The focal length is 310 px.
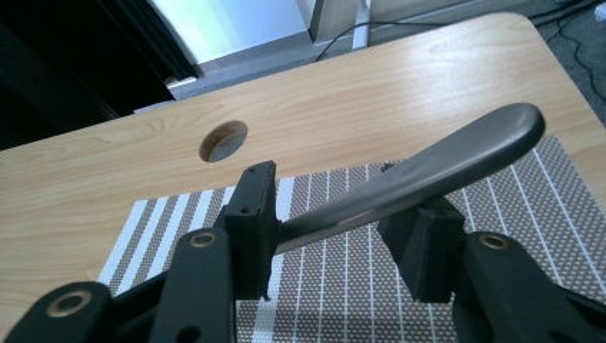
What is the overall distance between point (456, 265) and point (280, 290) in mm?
114

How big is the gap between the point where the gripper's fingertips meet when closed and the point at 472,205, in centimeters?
9.1

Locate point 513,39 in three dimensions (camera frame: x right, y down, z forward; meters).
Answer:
(0.151, -0.095, 0.219)

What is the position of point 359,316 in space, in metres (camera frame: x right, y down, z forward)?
(0.027, 0.068, 0.145)

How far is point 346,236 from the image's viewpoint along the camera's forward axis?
0.570ft

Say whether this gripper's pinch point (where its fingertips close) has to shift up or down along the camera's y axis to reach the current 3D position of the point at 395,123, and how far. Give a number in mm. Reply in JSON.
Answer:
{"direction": "up", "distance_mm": 42}

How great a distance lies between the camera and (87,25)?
1.145 m

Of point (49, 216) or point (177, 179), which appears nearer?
point (177, 179)

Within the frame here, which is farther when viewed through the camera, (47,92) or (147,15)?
(147,15)

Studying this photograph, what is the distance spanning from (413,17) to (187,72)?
132.6cm

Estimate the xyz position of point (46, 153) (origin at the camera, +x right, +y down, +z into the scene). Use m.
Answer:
(-0.347, -0.025, 0.419)

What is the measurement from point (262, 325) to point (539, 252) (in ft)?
0.442

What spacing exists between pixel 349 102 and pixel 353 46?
1.265 metres

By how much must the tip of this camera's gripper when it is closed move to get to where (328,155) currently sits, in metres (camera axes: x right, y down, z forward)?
(0.009, -0.020, 0.106)

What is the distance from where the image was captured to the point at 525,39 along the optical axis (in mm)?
216

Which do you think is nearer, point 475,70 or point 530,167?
point 530,167

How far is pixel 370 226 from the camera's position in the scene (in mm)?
172

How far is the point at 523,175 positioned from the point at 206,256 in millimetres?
163

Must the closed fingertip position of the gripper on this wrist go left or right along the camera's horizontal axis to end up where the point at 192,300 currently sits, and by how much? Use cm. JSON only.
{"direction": "left", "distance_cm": 2.8}

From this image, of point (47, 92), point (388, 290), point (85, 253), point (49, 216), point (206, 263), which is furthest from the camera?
point (47, 92)

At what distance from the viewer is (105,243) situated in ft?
0.822

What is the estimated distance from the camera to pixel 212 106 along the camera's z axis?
0.324 metres

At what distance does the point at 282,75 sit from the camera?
311mm

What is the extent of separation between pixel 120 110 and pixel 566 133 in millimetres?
1653

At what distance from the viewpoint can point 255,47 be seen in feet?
5.606

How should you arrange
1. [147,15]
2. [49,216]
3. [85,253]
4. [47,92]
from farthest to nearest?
[147,15] → [47,92] → [49,216] → [85,253]

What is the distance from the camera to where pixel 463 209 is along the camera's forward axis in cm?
15.8
